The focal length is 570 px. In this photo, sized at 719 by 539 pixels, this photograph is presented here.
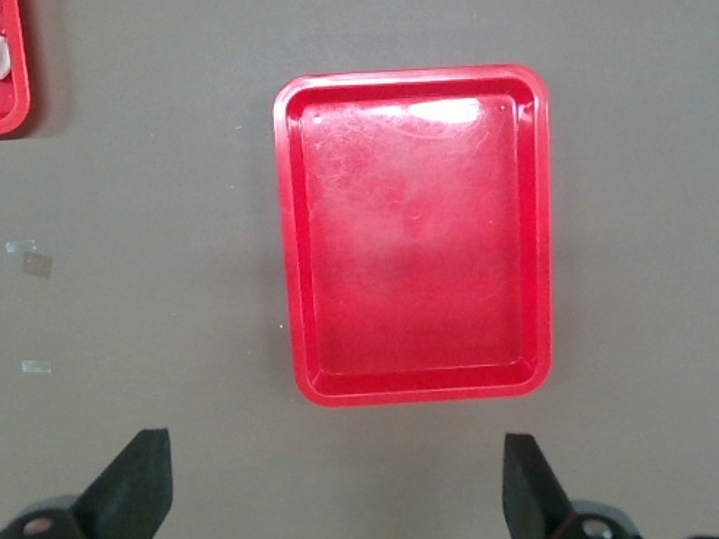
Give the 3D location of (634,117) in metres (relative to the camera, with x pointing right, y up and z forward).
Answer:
(0.279, 0.154, 0.555)

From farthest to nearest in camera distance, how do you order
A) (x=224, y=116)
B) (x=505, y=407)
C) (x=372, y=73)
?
(x=505, y=407), (x=224, y=116), (x=372, y=73)

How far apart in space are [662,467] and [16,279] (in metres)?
0.730

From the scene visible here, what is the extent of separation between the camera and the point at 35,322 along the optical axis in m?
0.616

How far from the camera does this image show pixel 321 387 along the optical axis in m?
0.597

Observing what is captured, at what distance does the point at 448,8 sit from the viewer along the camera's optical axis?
0.540 meters

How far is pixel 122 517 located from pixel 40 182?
0.554 m

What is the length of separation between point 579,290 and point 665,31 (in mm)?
274

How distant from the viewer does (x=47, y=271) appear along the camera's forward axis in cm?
60.4

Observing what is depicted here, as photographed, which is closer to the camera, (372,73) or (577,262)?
(372,73)

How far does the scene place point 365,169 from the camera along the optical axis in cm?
57.1

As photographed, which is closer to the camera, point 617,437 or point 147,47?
point 147,47

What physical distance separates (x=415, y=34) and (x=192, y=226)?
29.8 centimetres

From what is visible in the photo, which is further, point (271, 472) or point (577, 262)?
point (271, 472)

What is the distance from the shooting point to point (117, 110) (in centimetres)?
56.9

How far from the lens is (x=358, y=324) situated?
60.3 cm

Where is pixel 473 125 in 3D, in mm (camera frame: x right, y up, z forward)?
(115, 145, 559)

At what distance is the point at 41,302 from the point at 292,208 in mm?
292

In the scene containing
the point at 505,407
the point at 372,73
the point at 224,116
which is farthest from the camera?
the point at 505,407

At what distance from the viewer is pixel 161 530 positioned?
66.0cm

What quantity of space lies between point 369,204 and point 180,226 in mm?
197

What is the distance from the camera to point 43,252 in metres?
0.600

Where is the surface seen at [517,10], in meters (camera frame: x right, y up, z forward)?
(0.156, 0.255, 0.538)
